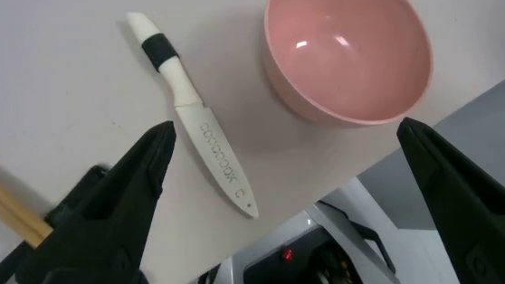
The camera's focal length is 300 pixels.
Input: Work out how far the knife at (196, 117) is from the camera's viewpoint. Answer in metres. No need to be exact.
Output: It's 0.26 m away.
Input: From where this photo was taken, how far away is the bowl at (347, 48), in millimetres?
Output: It's 307 mm away.
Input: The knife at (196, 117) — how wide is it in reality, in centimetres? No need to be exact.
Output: Around 3 cm across.
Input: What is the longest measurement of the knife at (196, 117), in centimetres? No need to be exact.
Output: close to 21 cm
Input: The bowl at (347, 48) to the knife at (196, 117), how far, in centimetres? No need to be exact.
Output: About 17 cm, straight-line.
